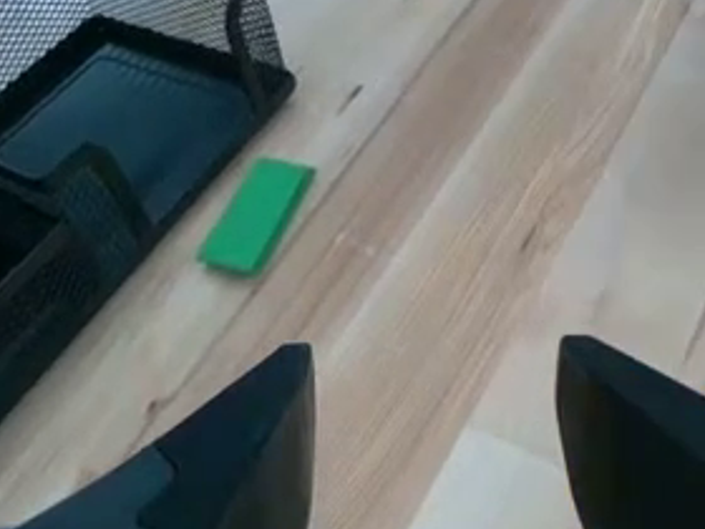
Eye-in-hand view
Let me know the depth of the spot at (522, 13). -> 31.4 centimetres
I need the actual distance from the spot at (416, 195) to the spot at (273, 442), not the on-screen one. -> 19.3 centimetres
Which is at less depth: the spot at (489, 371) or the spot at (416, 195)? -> The spot at (489, 371)
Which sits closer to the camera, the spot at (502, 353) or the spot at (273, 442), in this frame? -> The spot at (273, 442)
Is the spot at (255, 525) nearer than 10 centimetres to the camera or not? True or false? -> True
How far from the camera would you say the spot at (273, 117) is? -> 29.7 centimetres
